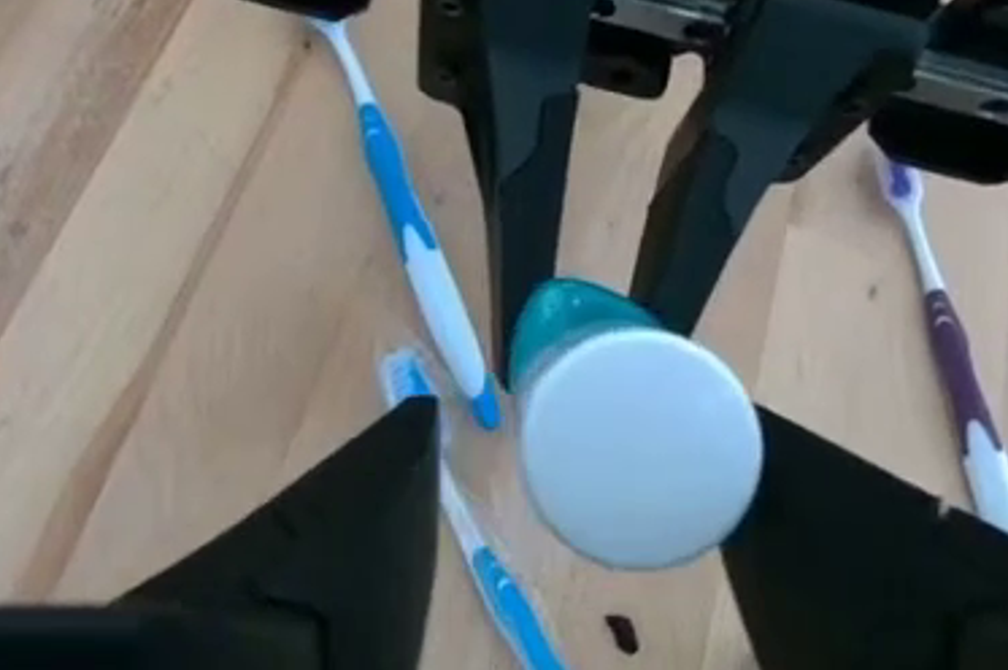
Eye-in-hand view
How much jaw opening does the white cap @ 636,422 require (centimetres)?
=> Around 2.2 cm, I'd say.
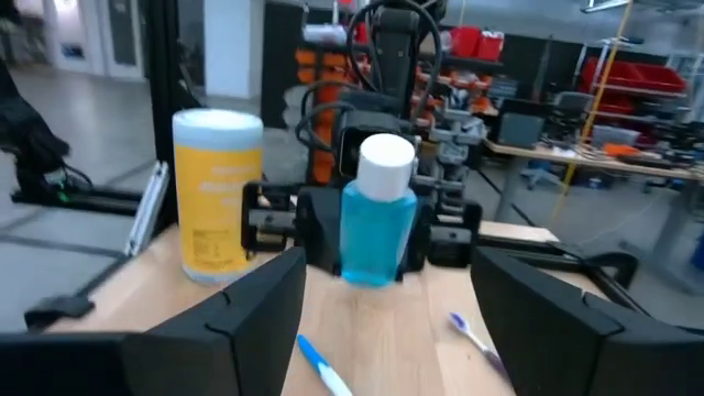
How much jaw opening does the small blue bottle @ 380,199 require (centimetres)?
=> Around 3.4 cm, I'd say.
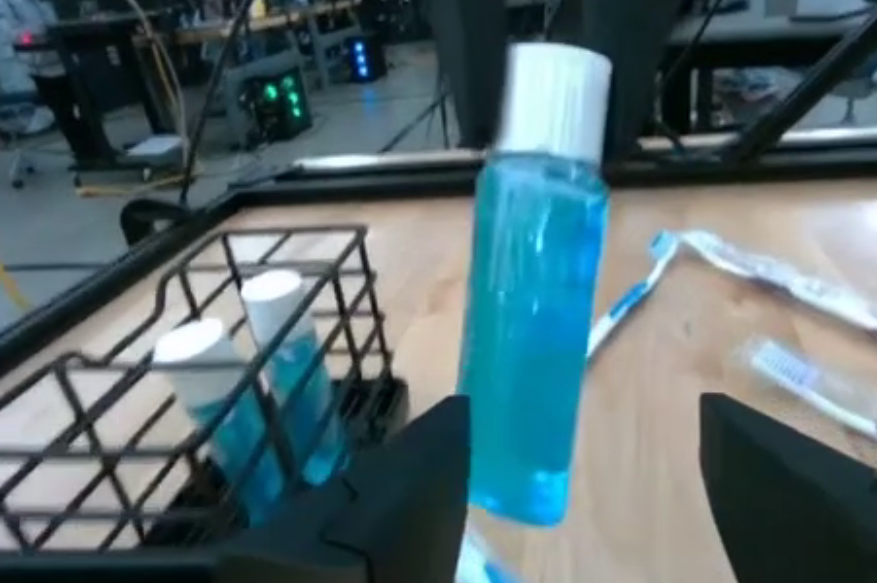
How much jaw opening does the blue bottle @ 541,193 require (centimetres)?
=> Around 2.4 cm, I'd say.
